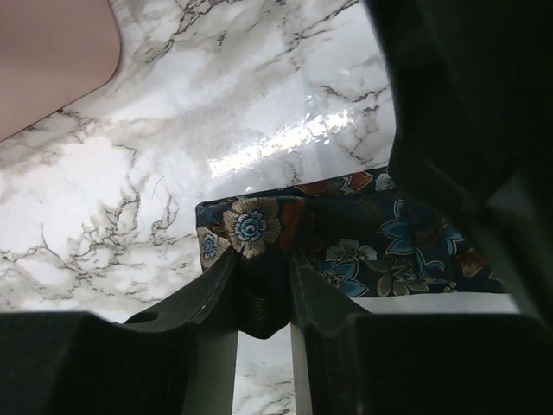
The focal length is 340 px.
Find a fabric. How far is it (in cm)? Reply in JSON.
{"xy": [377, 244], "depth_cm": 15.6}
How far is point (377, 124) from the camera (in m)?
0.159
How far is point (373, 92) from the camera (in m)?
0.157
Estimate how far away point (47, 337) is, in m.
0.033
